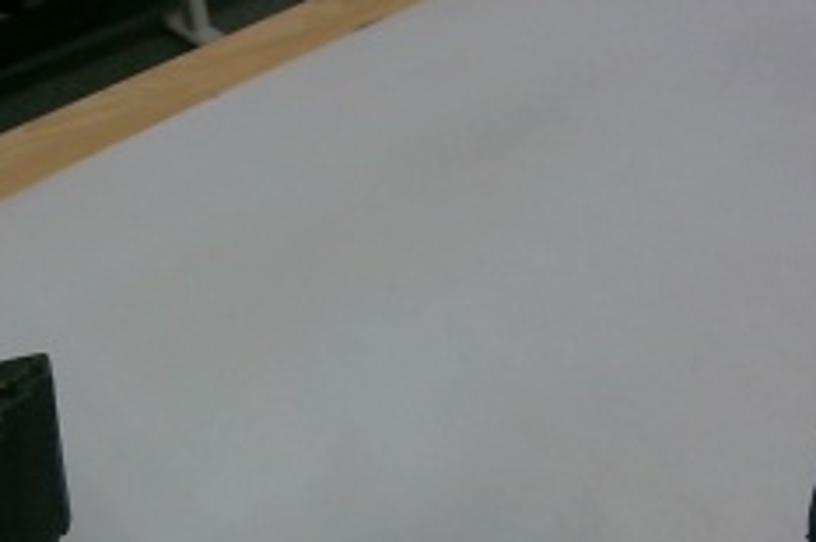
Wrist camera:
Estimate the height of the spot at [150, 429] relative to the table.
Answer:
About 0.0cm
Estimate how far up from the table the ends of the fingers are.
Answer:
About 12.7cm
